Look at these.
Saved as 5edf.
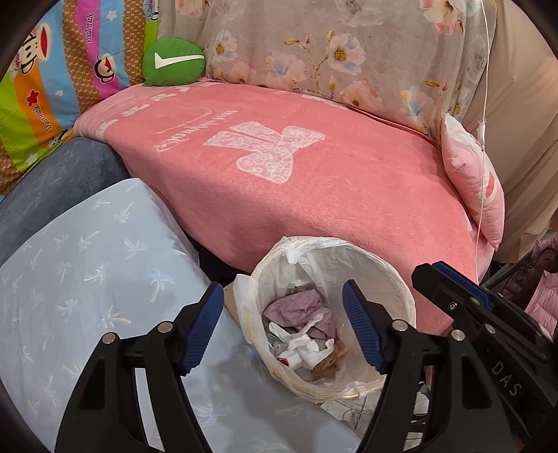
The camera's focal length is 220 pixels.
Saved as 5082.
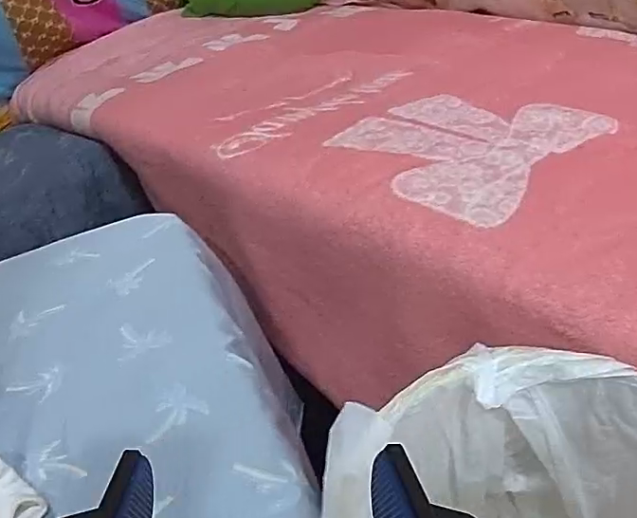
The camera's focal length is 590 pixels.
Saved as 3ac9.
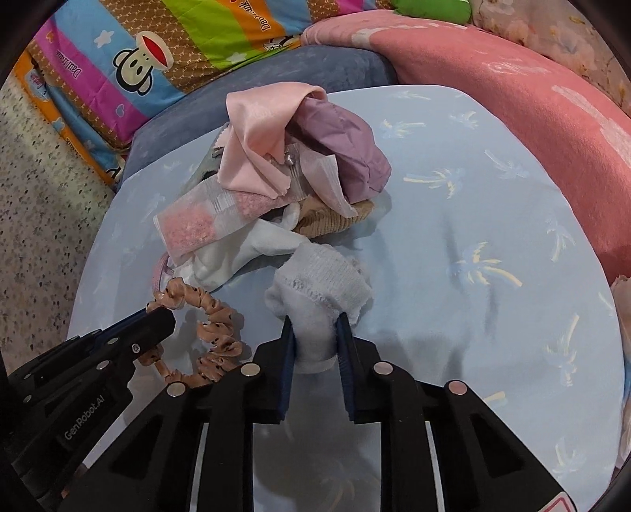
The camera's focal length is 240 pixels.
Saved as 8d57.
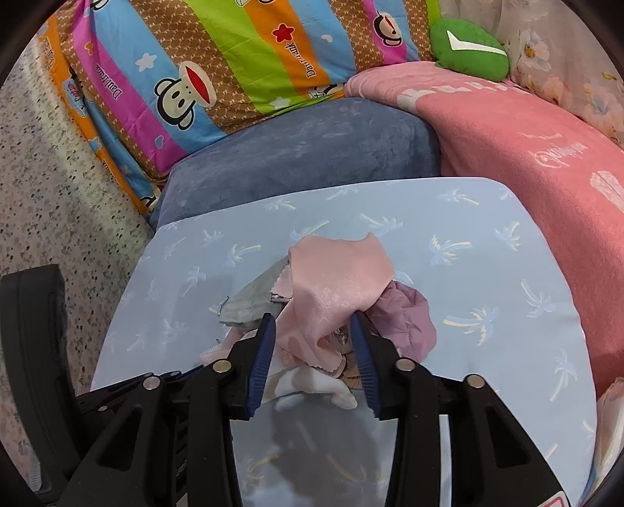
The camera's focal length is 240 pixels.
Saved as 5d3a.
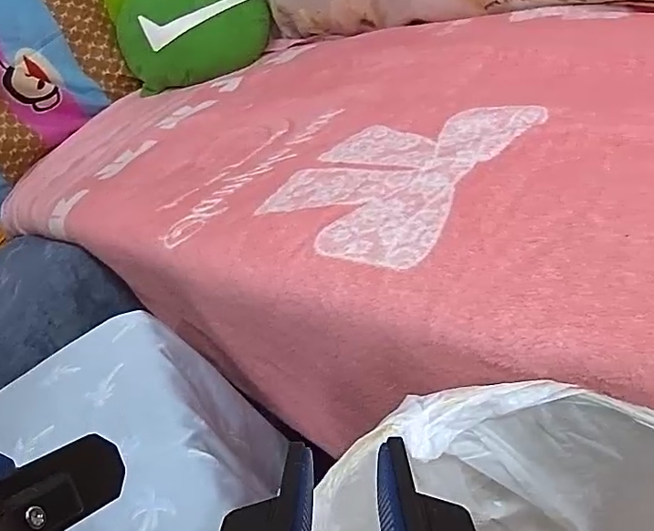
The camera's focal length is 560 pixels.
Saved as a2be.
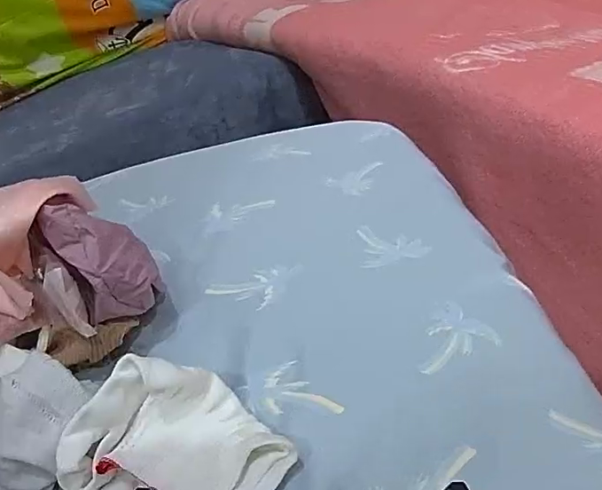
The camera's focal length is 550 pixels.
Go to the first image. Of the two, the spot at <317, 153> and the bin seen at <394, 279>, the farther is the spot at <317, 153>.
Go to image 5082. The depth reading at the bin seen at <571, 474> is 14.4 in.
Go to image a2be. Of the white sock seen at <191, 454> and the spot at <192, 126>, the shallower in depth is the white sock seen at <191, 454>.
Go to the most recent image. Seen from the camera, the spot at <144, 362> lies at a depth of 8.7 in.
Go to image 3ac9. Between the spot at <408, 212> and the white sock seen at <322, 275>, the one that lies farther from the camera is the spot at <408, 212>.
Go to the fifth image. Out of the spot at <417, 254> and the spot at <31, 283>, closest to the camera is the spot at <417, 254>.
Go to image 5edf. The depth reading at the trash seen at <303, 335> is 14.6 in.
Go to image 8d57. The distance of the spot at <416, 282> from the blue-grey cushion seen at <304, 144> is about 16.9 in.
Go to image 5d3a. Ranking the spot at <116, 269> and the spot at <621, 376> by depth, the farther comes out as the spot at <116, 269>.
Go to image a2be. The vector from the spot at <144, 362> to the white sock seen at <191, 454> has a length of 1.7 in.
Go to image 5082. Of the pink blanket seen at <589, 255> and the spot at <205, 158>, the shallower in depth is the pink blanket seen at <589, 255>.
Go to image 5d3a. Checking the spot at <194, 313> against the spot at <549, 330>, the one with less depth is the spot at <549, 330>.
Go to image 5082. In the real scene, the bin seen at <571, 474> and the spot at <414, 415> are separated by 5.5 in, point to point.
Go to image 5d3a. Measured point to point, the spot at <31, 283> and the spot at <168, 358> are 17.9 in apart.
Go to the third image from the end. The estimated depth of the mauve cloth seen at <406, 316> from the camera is 4.7 in.
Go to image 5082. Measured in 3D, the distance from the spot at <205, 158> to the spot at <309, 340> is 8.7 in.
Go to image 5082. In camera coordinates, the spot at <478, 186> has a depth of 18.5 in.
